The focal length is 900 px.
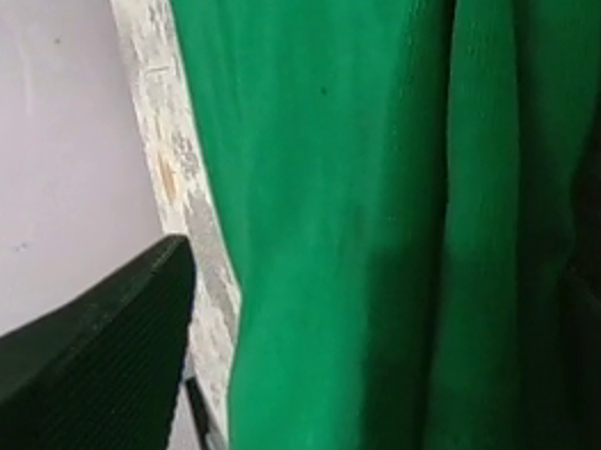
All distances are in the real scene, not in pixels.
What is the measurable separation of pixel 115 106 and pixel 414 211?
29.78 inches

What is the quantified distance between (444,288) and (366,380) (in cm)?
1.8

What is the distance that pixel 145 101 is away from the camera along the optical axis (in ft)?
2.28

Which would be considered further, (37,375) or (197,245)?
(197,245)

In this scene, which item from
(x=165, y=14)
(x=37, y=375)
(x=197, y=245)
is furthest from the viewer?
(x=197, y=245)

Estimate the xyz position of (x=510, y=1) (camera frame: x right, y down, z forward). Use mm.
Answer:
(27, -28, 111)

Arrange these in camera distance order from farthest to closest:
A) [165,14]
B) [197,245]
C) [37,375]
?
[197,245]
[165,14]
[37,375]

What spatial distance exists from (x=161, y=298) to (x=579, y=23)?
6.8 centimetres

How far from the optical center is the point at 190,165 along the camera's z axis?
540 millimetres

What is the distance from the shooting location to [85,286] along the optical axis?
0.87 meters

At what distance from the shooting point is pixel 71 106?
834mm

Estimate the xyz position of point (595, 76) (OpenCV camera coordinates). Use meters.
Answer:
(0.039, -0.020, 0.115)

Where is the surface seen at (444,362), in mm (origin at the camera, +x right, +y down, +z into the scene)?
(20, 18, 123)

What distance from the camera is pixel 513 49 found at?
112mm

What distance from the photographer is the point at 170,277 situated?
133mm

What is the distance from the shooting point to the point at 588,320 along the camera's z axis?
11.2cm

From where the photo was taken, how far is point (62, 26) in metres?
0.82

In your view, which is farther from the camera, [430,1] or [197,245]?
[197,245]

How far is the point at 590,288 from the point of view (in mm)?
117

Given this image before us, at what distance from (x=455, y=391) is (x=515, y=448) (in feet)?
0.04

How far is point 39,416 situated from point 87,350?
0.01 m
